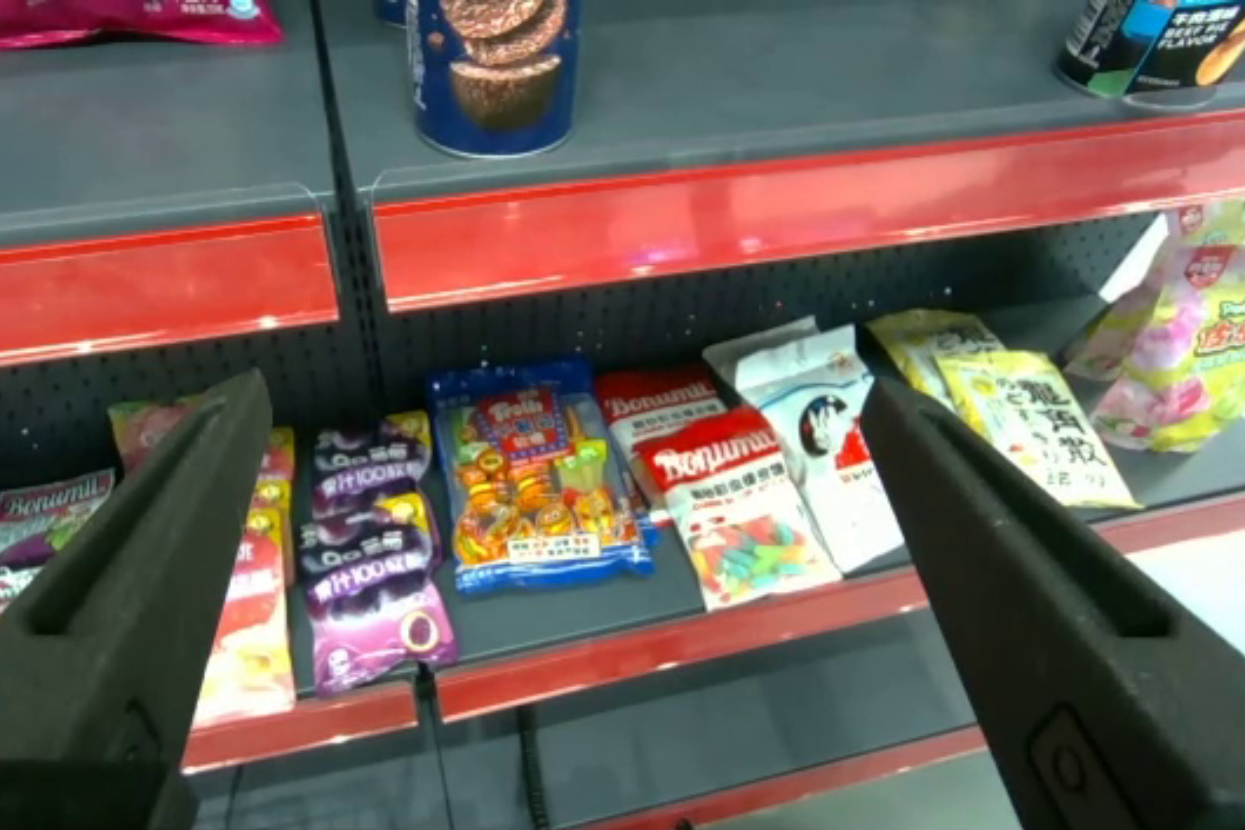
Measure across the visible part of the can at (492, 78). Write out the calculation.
Actual span ≈ 6.2 cm
Edge pixels: (412, 78), (574, 78)
Span in pixels = 574 - 412 = 162 px
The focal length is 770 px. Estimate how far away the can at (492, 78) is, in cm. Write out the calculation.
Distance from the camera = focal length · actual span / span in pixels = 770 · 6.2 / 162 = 29.5 cm
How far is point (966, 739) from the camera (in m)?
1.042
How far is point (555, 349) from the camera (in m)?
0.789
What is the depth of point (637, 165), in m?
0.295
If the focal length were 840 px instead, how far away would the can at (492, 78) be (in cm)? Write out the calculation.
Distance from the camera = focal length · actual span / span in pixels = 840 · 6.2 / 162 = 32.1 cm
